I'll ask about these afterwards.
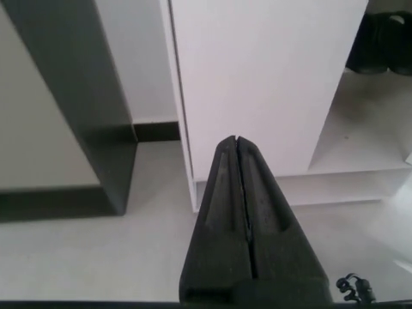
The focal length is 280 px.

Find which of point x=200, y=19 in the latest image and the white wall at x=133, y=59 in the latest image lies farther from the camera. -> the white wall at x=133, y=59 in the latest image
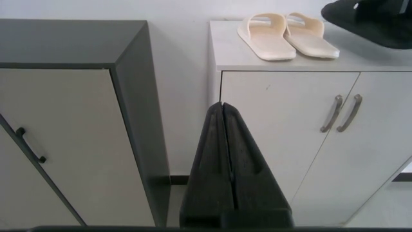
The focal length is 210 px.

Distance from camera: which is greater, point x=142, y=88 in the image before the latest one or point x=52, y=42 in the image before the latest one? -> point x=142, y=88 in the image before the latest one
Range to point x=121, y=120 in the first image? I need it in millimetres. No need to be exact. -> 516mm
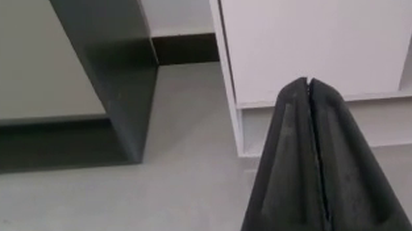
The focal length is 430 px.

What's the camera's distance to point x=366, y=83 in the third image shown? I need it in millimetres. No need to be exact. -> 431mm
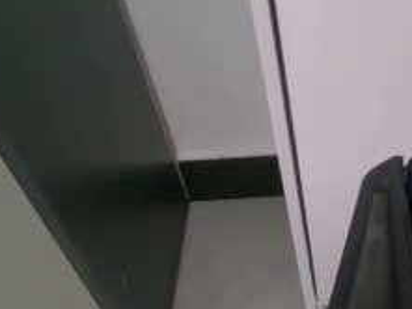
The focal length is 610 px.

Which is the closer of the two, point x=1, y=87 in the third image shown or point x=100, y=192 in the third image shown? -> point x=1, y=87 in the third image shown
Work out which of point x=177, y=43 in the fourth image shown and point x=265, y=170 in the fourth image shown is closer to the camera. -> point x=177, y=43 in the fourth image shown
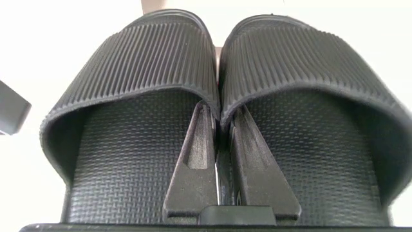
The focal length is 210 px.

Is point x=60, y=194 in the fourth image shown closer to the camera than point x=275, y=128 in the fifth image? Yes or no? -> no
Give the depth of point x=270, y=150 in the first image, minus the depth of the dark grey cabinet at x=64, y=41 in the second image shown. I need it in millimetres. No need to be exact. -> 88mm
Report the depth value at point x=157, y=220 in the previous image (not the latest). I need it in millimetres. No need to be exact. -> 512mm
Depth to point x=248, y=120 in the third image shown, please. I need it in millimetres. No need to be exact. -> 551mm
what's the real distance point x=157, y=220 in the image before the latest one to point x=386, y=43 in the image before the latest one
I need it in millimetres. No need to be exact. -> 304mm
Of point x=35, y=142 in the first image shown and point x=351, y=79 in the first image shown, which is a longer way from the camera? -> point x=351, y=79 in the first image shown
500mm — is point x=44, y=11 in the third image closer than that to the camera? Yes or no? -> yes
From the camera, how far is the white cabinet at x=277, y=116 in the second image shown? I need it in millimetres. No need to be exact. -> 305mm
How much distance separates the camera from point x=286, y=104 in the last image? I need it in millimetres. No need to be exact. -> 115mm
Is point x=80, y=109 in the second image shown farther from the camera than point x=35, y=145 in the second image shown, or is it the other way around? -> point x=35, y=145 in the second image shown
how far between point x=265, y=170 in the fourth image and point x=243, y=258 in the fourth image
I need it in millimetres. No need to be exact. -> 84mm
